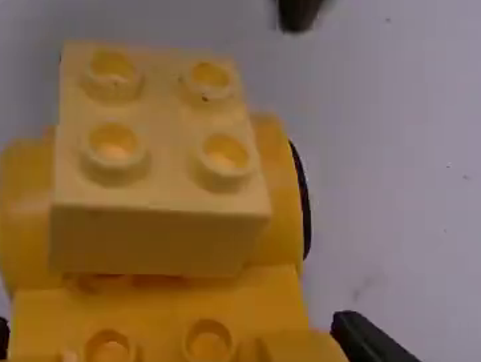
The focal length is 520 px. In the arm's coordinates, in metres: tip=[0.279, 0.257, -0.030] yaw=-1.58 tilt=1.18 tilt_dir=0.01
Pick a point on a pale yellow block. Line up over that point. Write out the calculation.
Pale yellow block: pixel (150, 153)
Where the gripper would land: (175, 344)
Gap right in the image ≈ -0.001 m
Gap up in the image ≈ 0.015 m
Image right, in the arm's axes = (cos(yaw), sin(yaw)) = (cos(-1.58), sin(-1.58)) = (-0.009, -1.000)
Image up, in the arm's axes = (-sin(yaw), cos(yaw)) = (1.000, -0.009)
Move = gap right · image right + gap up · image up = -0.001 · (-0.009, -1.000) + 0.015 · (1.000, -0.009) = (0.015, 0.001) m
New position = tip + move = (0.279, 0.257) + (0.015, 0.001) = (0.294, 0.258) m
Distance to move = √(0.015² + 0.001²) = 0.015 m
Already lined up (within 0.02 m)? 0.015 < 0.02, so yes
